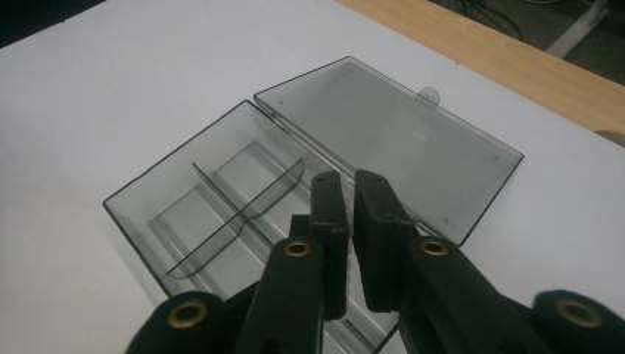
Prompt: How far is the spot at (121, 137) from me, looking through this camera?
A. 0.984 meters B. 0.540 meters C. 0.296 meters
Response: C

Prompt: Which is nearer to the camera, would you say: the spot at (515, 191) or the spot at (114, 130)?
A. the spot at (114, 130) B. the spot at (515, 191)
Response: B

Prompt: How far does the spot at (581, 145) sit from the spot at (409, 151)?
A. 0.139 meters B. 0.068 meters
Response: A

